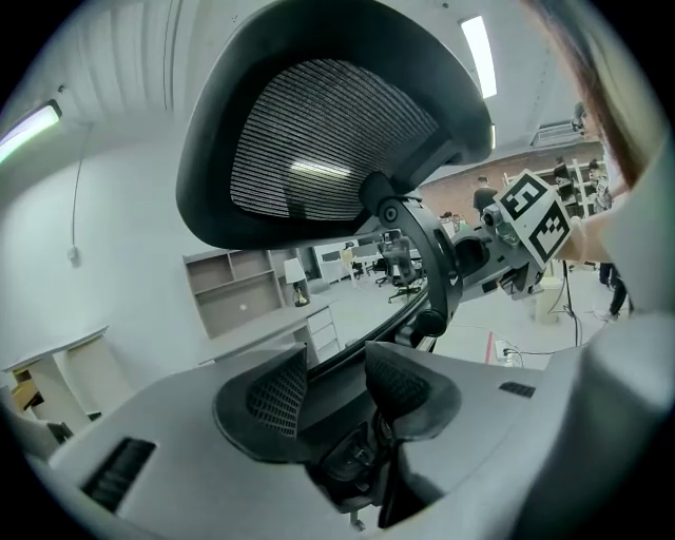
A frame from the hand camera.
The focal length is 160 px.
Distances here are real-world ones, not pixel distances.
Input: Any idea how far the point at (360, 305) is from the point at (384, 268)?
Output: 46.9 inches
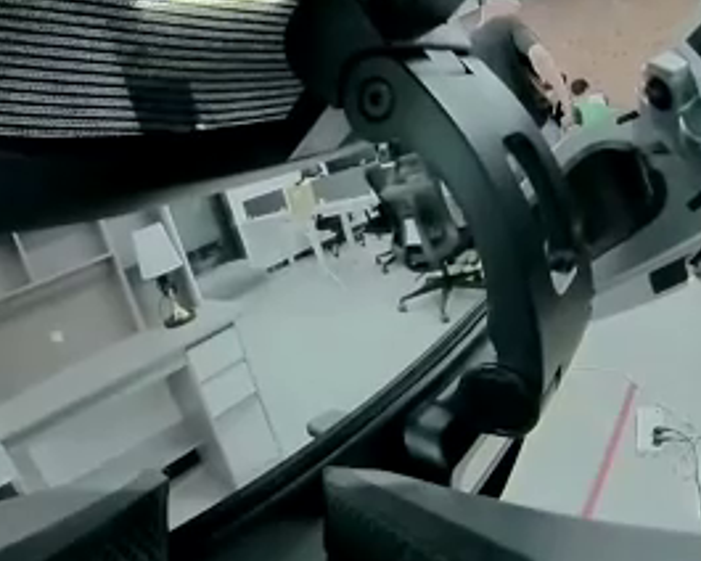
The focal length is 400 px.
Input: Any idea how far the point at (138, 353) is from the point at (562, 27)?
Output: 218.5 inches
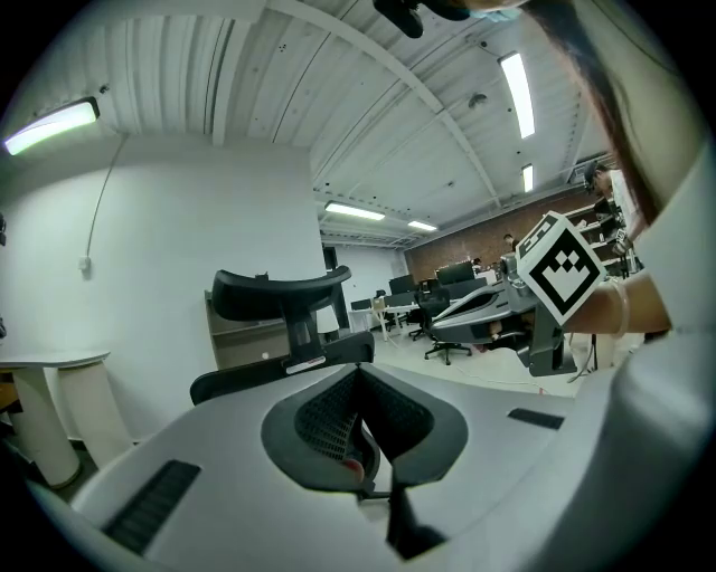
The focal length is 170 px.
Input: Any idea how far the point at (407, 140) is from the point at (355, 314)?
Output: 162.5 inches
